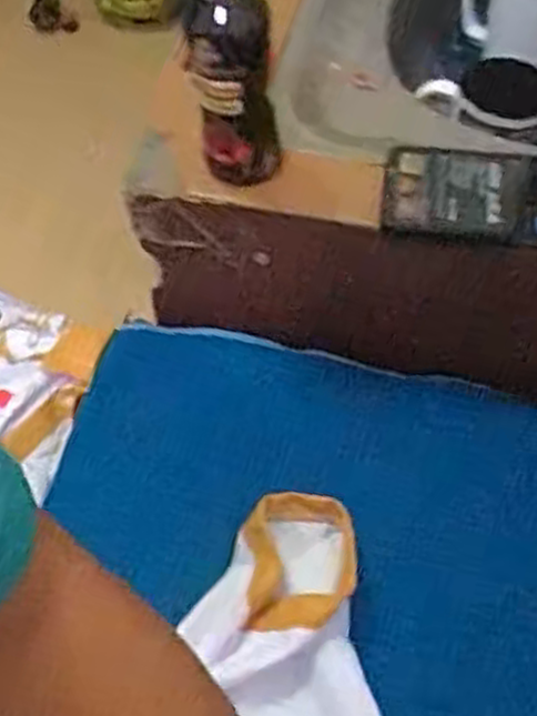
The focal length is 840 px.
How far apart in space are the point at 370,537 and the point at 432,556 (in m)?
0.053

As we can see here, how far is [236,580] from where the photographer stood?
21.35 inches

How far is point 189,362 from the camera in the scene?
69.1 centimetres

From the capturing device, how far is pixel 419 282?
0.609m

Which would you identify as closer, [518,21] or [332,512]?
[332,512]

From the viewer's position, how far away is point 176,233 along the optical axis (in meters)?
0.623

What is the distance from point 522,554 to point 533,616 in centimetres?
5.0

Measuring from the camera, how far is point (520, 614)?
63.4 cm

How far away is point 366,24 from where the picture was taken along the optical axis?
925 millimetres

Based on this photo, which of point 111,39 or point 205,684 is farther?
point 111,39

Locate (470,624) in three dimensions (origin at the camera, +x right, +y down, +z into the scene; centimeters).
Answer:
(16.1, 21.2, 63.8)

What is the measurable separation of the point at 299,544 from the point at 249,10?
0.328m

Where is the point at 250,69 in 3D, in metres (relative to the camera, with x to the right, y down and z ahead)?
(-0.009, -0.169, 0.519)

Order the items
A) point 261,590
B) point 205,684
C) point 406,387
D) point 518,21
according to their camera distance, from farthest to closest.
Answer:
point 518,21 → point 406,387 → point 261,590 → point 205,684

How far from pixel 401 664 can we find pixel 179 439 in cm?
25.9

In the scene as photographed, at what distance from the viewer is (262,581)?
532 mm

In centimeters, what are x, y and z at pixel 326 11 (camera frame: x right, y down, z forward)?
(6.7, -37.3, 95.3)

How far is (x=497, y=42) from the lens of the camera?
878 mm

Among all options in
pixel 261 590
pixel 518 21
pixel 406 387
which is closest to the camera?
pixel 261 590

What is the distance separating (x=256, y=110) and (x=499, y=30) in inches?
17.72

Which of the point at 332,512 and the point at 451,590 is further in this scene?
the point at 451,590

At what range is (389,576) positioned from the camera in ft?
2.182

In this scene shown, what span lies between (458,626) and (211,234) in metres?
0.357
